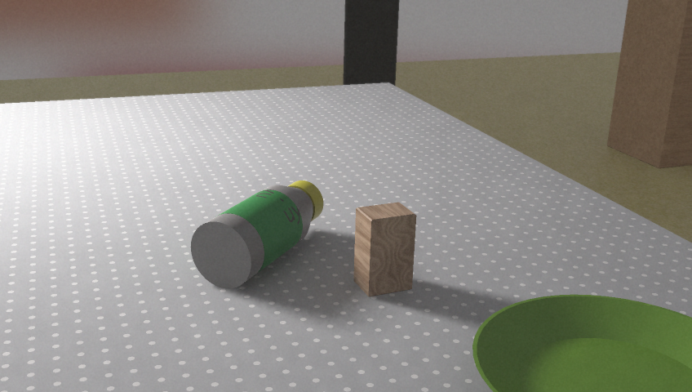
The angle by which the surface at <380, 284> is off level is 90 degrees.
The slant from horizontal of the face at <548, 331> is 31 degrees.
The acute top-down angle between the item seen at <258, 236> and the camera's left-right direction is 65 degrees.
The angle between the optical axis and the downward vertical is 70 degrees.
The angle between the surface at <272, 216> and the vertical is 47 degrees.
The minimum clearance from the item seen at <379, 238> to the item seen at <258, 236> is 0.046 meters.
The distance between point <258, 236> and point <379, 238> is 0.073 meters.
